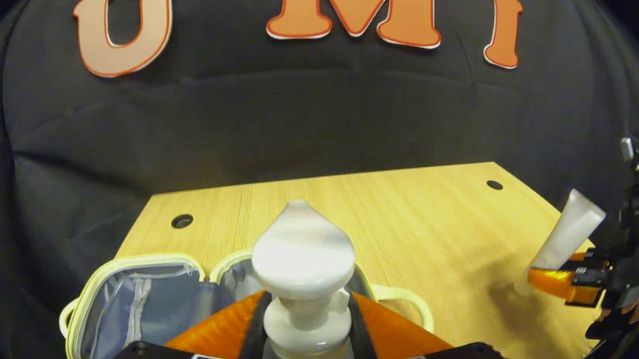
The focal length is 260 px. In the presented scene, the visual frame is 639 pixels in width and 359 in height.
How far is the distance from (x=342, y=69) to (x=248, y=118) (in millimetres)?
237

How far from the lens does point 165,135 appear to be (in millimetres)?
495

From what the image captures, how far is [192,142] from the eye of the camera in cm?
52.8

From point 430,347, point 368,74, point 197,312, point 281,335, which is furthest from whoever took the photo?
point 368,74

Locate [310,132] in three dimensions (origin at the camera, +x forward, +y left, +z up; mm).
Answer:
(582, 22, 127)

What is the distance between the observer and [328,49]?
0.450 meters

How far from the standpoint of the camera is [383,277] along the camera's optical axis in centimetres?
38.4

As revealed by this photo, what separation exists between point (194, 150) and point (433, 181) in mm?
642

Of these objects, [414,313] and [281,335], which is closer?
[281,335]

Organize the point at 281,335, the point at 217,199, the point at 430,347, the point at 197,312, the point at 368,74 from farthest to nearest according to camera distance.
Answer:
the point at 217,199
the point at 368,74
the point at 197,312
the point at 281,335
the point at 430,347

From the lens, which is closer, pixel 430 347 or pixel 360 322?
pixel 430 347

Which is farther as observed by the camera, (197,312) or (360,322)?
(197,312)

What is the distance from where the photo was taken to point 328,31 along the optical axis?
0.419 meters

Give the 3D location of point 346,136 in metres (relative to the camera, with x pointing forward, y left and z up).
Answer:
(0.611, -0.068, 0.121)

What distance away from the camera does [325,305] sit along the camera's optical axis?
93mm

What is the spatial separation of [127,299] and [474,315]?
22.93 inches

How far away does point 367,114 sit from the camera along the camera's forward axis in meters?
0.575

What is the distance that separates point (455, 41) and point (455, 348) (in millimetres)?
672

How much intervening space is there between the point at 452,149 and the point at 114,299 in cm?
95.8

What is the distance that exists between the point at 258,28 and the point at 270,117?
0.225 meters

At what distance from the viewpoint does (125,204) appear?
1.934 ft

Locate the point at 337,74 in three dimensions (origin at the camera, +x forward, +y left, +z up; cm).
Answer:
(49.3, -4.0, 25.7)

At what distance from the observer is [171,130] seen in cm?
49.2
